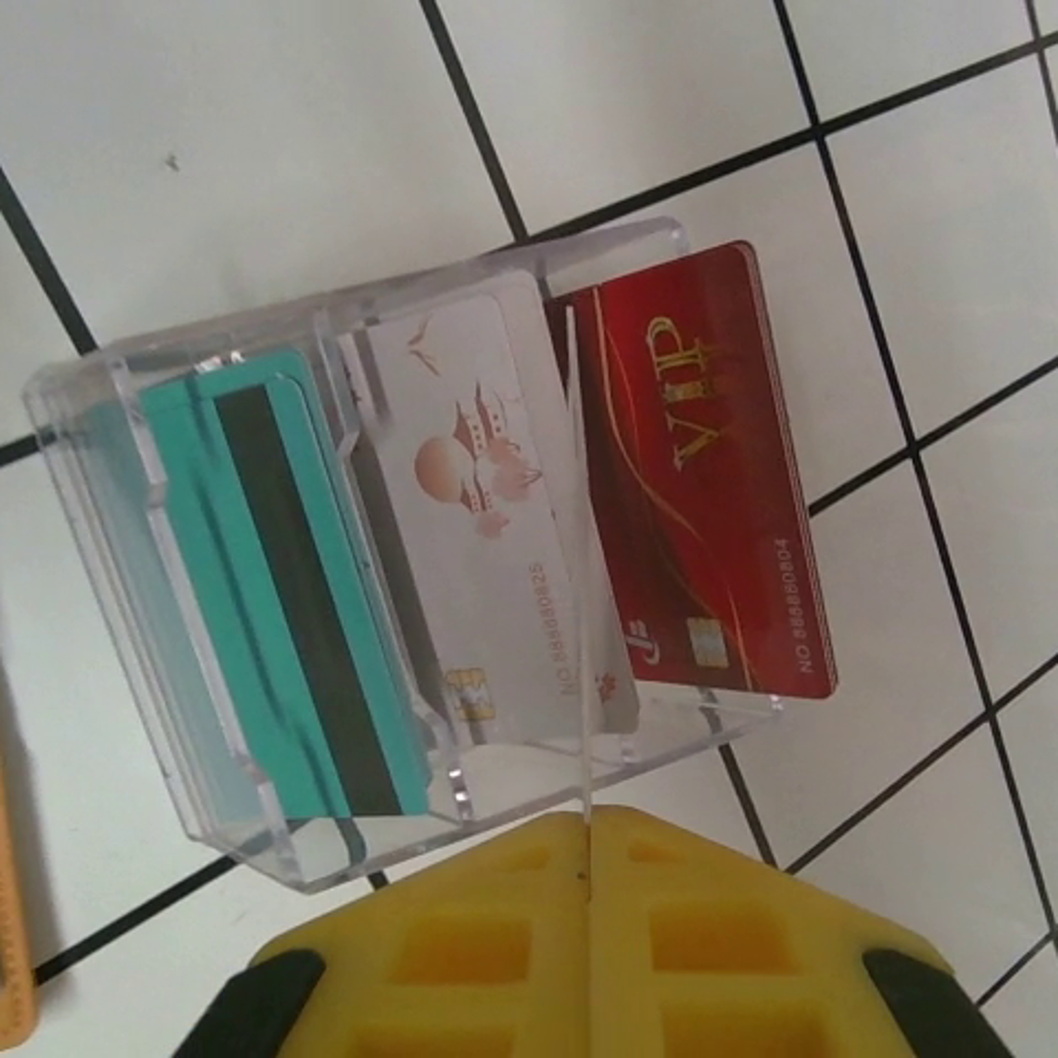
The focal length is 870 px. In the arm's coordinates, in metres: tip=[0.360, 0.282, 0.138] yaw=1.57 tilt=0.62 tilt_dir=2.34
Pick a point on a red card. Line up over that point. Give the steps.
Red card: pixel (713, 472)
Going straight down, the gripper lands at: (399, 710)
Gap right in the picture ≈ 0.056 m
Gap up in the picture ≈ 0.043 m
Picture right, in the arm's axes = (cos(yaw), sin(yaw)) = (cos(1.57), sin(1.57)) = (0.001, 1.000)
Picture up, in the arm's axes = (-sin(yaw), cos(yaw)) = (-1.000, 0.001)
Move = gap right × picture right + gap up × picture up = 0.056 × (0.001, 1.000) + 0.043 × (-1.000, 0.001) = (-0.043, 0.056) m
New position = tip + move = (0.360, 0.282) + (-0.043, 0.056) = (0.317, 0.338) m
Distance to move = √((-0.043)² + 0.056²) = 0.071 m
Lined up to begin with (within 0.02 m)? 0.071 ≥ 0.02, so no
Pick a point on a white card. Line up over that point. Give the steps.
White card: pixel (492, 519)
Going straight down, the gripper lands at: (399, 710)
Gap right in the picture ≈ 0.017 m
Gap up in the picture ≈ 0.035 m
Picture right, in the arm's axes = (cos(yaw), sin(yaw)) = (cos(1.57), sin(1.57)) = (0.001, 1.000)
Picture up, in the arm's axes = (-sin(yaw), cos(yaw)) = (-1.000, 0.001)
Move = gap right × picture right + gap up × picture up = 0.017 × (0.001, 1.000) + 0.035 × (-1.000, 0.001) = (-0.035, 0.017) m
New position = tip + move = (0.360, 0.282) + (-0.035, 0.017) = (0.325, 0.299) m
Distance to move = √((-0.035)² + 0.017²) = 0.039 m
Lined up to begin with (within 0.02 m)? 0.039 ≥ 0.02, so no
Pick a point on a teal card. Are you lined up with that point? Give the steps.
Teal card: pixel (272, 598)
Going straight down, the gripper lands at: (399, 710)
Gap right in the picture ≈ -0.020 m
Gap up in the picture ≈ 0.021 m
Picture right, in the arm's axes = (cos(yaw), sin(yaw)) = (cos(1.57), sin(1.57)) = (0.001, 1.000)
Picture up, in the arm's axes = (-sin(yaw), cos(yaw)) = (-1.000, 0.001)
Move = gap right × picture right + gap up × picture up = -0.020 × (0.001, 1.000) + 0.021 × (-1.000, 0.001) = (-0.021, -0.020) m
New position = tip + move = (0.360, 0.282) + (-0.021, -0.020) = (0.339, 0.262) m
Distance to move = √((-0.021)² + (-0.020)²) = 0.029 m
Lined up (within 0.02 m)? 0.029 ≥ 0.02, so no
